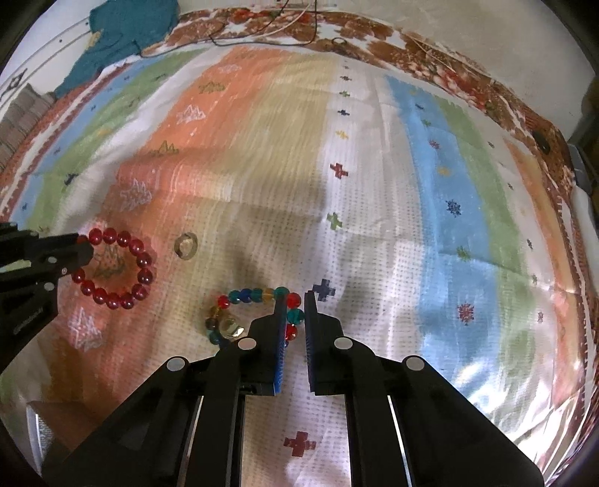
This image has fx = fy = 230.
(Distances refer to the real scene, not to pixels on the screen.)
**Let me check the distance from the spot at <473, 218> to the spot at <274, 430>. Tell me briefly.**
Best guess: 28.6 cm.

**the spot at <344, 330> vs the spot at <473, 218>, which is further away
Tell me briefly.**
The spot at <473, 218> is the more distant one.

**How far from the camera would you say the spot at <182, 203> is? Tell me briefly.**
18.0 cm from the camera.

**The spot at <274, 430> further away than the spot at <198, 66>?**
nope

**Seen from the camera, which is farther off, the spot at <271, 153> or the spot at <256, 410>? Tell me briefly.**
The more distant is the spot at <271, 153>.

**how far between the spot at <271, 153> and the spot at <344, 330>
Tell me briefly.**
Around 17.0 cm, point to point.

